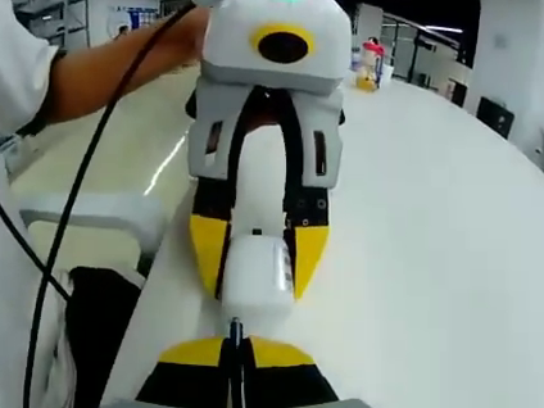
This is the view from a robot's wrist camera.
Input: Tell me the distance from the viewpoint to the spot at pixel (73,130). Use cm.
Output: 217.4 cm
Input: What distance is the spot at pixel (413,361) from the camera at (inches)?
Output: 5.3 in
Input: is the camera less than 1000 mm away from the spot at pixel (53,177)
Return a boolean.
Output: false
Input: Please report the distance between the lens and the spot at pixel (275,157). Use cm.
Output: 32.4 cm
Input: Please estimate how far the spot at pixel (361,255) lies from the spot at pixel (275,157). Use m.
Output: 0.167 m
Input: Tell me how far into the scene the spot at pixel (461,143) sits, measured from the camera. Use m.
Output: 0.563 m
